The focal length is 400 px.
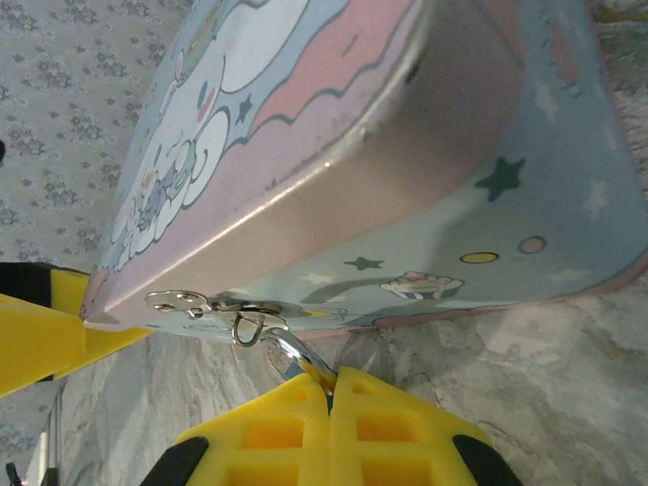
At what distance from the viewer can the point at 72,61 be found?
630 mm

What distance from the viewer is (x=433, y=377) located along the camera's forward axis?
0.356 ft

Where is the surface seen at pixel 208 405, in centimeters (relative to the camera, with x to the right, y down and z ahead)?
(-6.3, 8.7, 21.0)

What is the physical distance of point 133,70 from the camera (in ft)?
2.232

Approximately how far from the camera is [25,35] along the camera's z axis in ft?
1.954

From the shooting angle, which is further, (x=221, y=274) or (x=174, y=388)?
(x=174, y=388)

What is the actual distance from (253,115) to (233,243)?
0.068ft

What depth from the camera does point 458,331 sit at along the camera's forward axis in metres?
0.107

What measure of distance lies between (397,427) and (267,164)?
0.173ft

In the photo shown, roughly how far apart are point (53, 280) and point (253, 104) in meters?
0.200

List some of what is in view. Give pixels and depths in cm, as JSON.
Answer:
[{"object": "padlock", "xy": [301, 356], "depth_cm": 9.3}, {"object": "box", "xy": [456, 172], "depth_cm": 4.6}]

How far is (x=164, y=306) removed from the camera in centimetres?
10.0

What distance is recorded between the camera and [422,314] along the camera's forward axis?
10.7 cm

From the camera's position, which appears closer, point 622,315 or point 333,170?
point 333,170

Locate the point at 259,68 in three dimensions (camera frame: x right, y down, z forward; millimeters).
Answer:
(-11, -30, 67)

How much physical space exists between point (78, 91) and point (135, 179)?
646 millimetres

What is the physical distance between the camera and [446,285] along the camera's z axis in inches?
3.19

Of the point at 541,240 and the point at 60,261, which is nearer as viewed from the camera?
the point at 541,240
